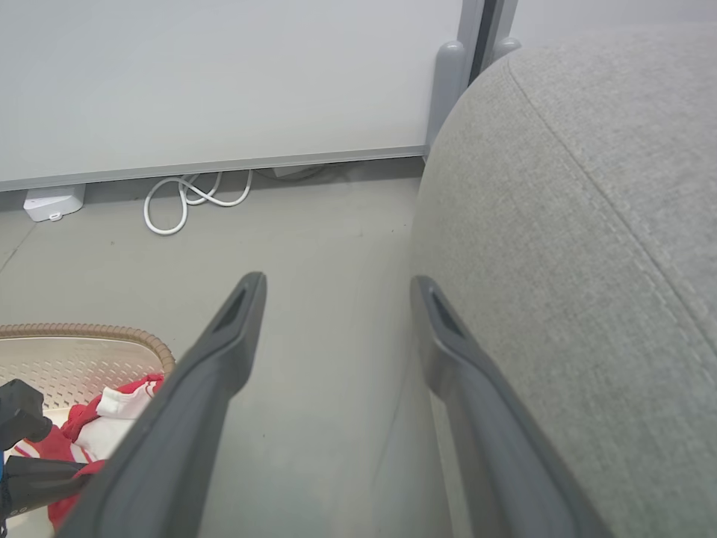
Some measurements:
### Point (526, 186) farther than point (695, 164) by?
About 0.043 m

### Compare point (646, 46) with point (60, 331): which one is closer to the camera?
Point (646, 46)

### depth from camera for point (475, 418)
About 0.066 m

### Taking point (102, 384) as the reference, how far behind it is point (121, 271) in depth?
About 0.203 m

